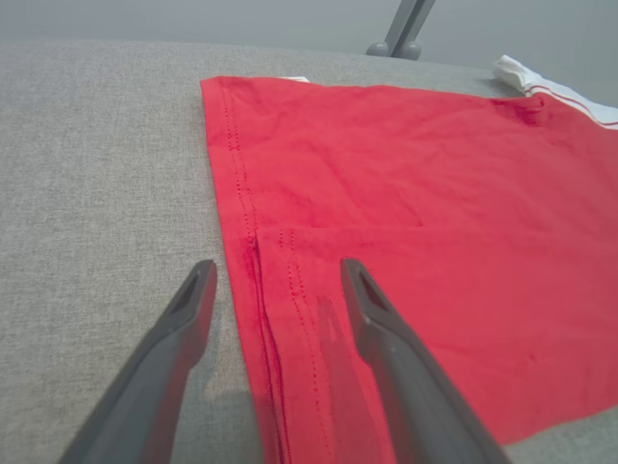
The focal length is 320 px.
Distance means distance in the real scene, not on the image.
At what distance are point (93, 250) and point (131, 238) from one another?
0.016 m

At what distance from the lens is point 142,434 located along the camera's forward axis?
5.5 cm

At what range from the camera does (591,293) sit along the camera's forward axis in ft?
0.583

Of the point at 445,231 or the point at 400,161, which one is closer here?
the point at 445,231

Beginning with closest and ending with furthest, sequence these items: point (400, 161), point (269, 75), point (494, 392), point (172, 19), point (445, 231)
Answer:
point (494, 392) → point (445, 231) → point (400, 161) → point (269, 75) → point (172, 19)

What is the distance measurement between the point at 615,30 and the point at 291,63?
2.607ft

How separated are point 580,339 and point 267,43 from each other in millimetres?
543

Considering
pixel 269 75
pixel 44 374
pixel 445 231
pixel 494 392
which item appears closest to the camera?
pixel 44 374

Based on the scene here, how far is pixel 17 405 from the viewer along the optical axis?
0.095 m

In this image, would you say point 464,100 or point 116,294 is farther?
point 464,100

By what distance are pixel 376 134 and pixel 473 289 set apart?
0.109 meters

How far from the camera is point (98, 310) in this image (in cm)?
11.6

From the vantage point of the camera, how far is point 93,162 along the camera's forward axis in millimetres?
153

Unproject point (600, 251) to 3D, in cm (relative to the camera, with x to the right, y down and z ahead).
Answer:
(17.8, 1.2, 19.8)

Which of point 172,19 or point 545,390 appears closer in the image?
point 545,390

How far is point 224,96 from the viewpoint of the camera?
187 millimetres

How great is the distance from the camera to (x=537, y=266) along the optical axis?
0.588 feet

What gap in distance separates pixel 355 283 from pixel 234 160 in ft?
0.349

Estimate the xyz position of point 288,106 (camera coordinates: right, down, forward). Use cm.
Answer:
(-1.3, -7.7, 19.8)

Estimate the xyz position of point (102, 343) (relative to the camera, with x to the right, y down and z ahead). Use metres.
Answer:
(-0.078, 0.042, 0.111)

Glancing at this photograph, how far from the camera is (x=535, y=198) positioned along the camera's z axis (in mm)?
211

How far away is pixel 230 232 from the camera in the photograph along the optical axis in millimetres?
145

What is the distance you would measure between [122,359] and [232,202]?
8.2cm
